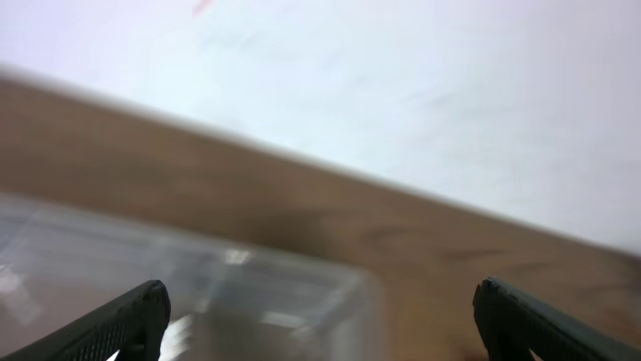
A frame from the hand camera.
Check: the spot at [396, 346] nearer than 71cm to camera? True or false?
True

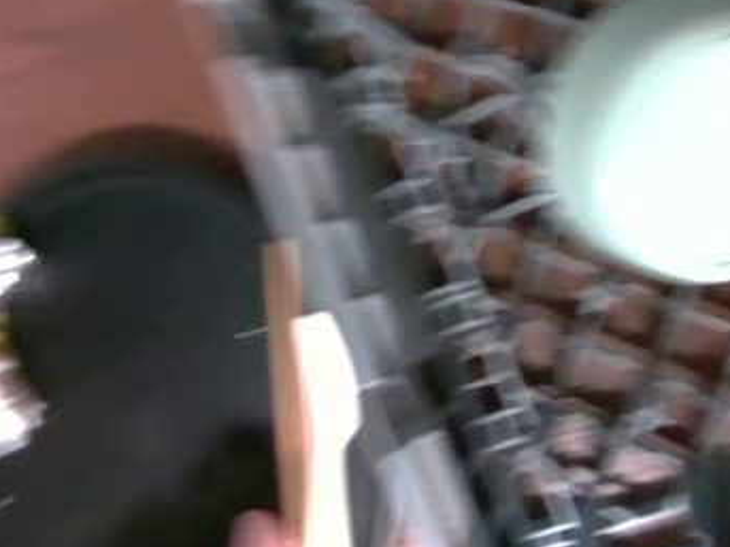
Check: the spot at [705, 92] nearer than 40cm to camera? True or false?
True

